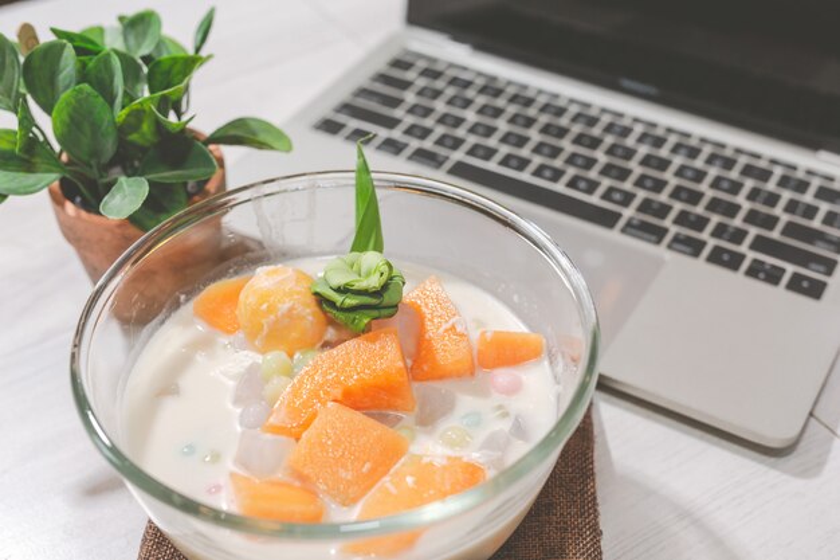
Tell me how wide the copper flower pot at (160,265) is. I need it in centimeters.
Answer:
7.5 cm.
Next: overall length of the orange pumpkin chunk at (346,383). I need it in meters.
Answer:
0.055 m.
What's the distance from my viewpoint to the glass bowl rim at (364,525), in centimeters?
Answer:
44.8 cm.
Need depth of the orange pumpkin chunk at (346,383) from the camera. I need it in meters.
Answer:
0.517 m.
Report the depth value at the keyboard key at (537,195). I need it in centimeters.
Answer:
70.2 cm.
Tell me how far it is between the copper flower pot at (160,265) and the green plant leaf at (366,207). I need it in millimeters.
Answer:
83 mm.
